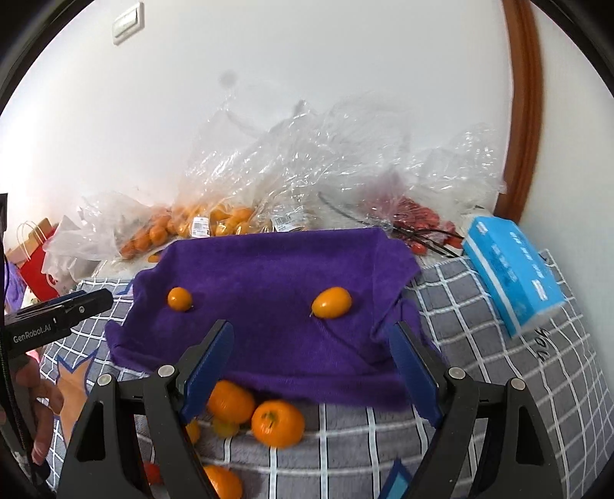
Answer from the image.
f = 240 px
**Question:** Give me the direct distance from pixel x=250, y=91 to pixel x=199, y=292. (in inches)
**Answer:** That's roughly 13.4 in.

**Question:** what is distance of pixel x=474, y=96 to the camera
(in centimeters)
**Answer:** The camera is 29.1 cm from pixel x=474, y=96.

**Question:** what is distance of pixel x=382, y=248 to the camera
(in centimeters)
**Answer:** About 28.8 cm from the camera.

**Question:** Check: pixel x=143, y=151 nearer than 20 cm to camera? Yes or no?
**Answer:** No.

